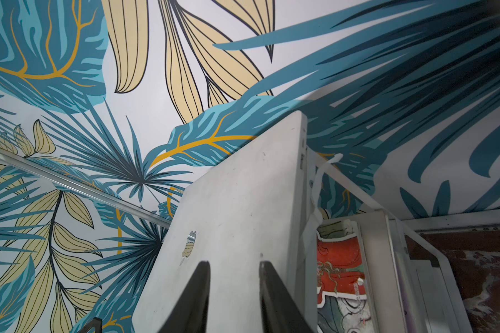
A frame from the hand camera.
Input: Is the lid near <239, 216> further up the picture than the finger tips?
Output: yes
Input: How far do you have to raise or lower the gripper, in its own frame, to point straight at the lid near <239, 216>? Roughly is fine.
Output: down by 0.02m
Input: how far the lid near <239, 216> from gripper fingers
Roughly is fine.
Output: 0.07m
